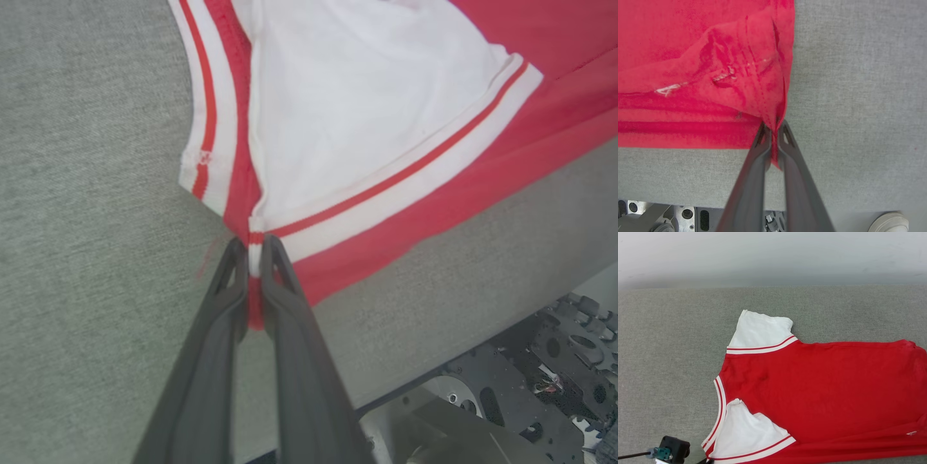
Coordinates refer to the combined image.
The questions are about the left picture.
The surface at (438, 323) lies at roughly 16.3 centimetres from the camera.
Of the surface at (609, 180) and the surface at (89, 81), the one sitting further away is the surface at (609, 180).
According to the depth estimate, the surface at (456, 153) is 15.5 centimetres from the camera.
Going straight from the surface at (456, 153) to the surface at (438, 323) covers 8.2 centimetres.
